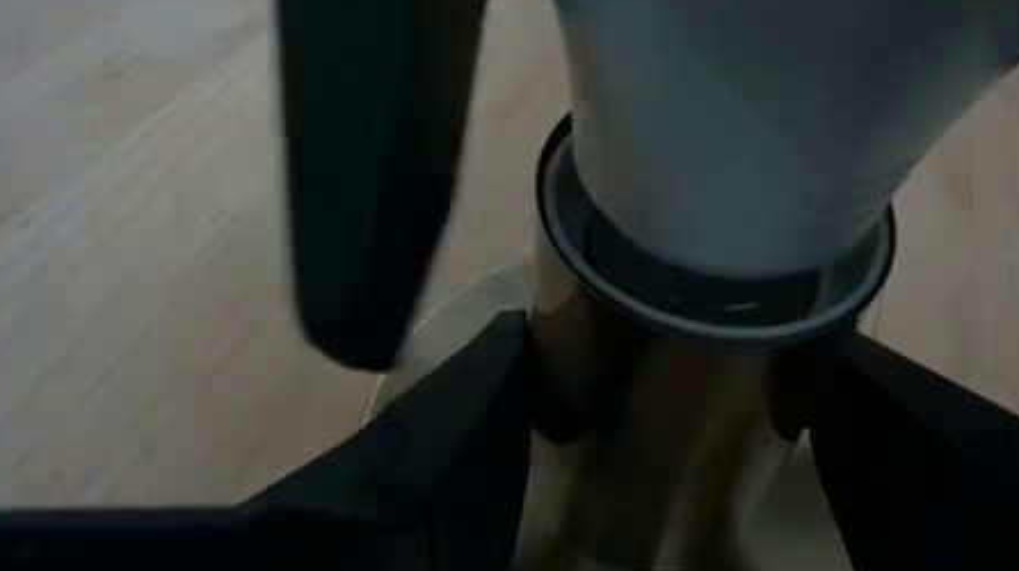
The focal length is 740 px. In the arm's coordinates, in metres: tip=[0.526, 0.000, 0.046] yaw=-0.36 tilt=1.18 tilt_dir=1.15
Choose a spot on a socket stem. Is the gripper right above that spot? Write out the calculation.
Socket stem: pixel (663, 471)
Spot straight below the gripper: (624, 492)
Offset right in the image ≈ -0.002 m
Offset up in the image ≈ -0.019 m, ignoring height (the point only appears above the landing spot because of the viewpoint)
Image right, in the arm's axes = (cos(yaw), sin(yaw)) = (cos(-0.36), sin(-0.36)) = (0.936, -0.352)
Image up, in the arm's axes = (-sin(yaw), cos(yaw)) = (0.352, 0.936)
Move = offset right × image right + offset up × image up = -0.002 × (0.936, -0.352) + (-0.019) × (0.352, 0.936) = (-0.009, -0.017) m
New position = tip + move = (0.526, 0.000) + (-0.009, -0.017) = (0.517, -0.017) m
Length of the move = √((-0.009)² + (-0.017)²) = 0.019 m
Lined up (within 0.02 m)? 0.019 < 0.02, so yes
